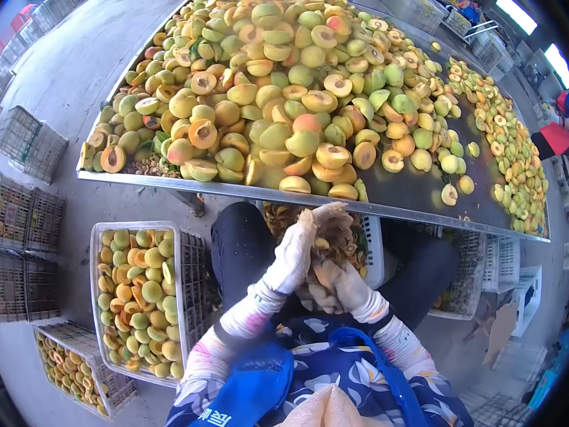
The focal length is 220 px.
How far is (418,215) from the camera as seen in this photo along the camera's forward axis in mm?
430

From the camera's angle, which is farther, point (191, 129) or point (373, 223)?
point (373, 223)

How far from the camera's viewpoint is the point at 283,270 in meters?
0.289

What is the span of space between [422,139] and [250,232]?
0.519 m

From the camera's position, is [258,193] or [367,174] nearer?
[258,193]

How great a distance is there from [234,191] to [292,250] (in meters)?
0.186

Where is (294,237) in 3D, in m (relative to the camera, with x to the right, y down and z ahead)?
(0.013, 0.031, 0.283)

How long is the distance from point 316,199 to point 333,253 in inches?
10.60

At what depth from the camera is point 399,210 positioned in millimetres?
425

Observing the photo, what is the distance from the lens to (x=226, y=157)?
0.413 m

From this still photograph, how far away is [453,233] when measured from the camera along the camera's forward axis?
33.66 inches

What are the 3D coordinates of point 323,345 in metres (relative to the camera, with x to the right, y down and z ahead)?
(0.071, 0.230, 0.326)

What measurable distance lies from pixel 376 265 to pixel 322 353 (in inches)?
14.21

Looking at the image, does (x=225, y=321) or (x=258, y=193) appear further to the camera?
(x=258, y=193)

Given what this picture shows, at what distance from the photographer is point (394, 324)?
0.307 metres

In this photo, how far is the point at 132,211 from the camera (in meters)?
0.819

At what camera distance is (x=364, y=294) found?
30.6cm

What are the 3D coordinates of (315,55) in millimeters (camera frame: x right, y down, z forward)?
(79, -365, 407)

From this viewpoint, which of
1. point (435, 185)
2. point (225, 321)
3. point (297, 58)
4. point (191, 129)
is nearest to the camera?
point (225, 321)

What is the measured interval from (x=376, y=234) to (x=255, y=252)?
371mm

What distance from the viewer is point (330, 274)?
1.007 ft

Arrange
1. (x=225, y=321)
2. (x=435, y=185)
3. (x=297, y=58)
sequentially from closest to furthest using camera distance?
(x=225, y=321), (x=297, y=58), (x=435, y=185)

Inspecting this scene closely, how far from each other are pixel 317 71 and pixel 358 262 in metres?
0.565
